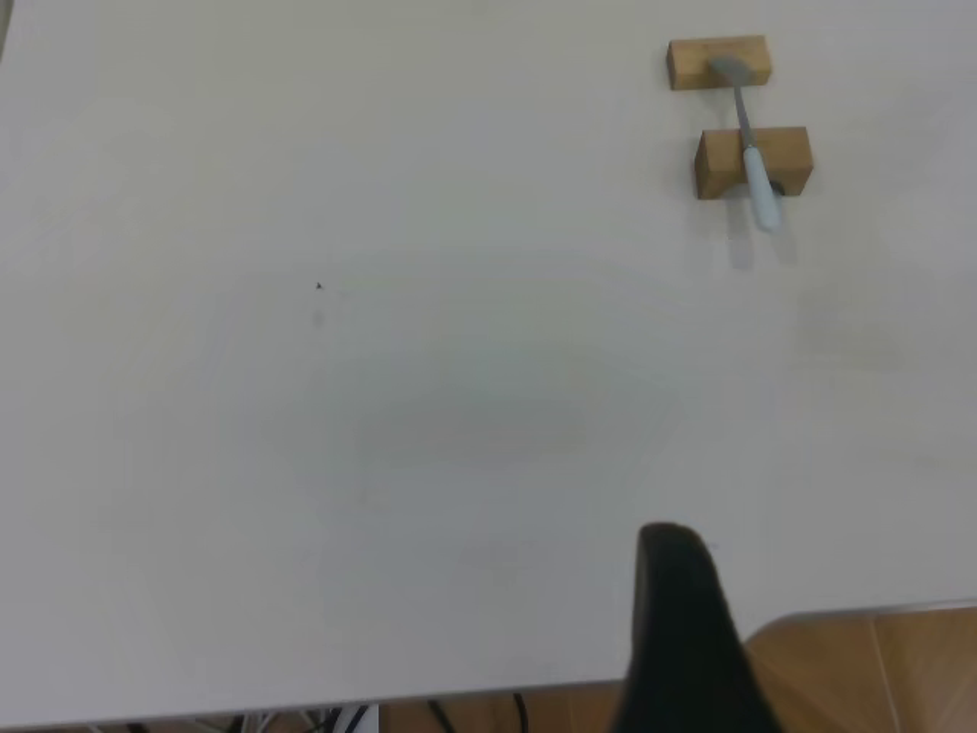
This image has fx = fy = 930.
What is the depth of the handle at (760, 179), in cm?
55.2
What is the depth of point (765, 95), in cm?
60.0
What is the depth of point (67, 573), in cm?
48.1
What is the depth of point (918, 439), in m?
0.49
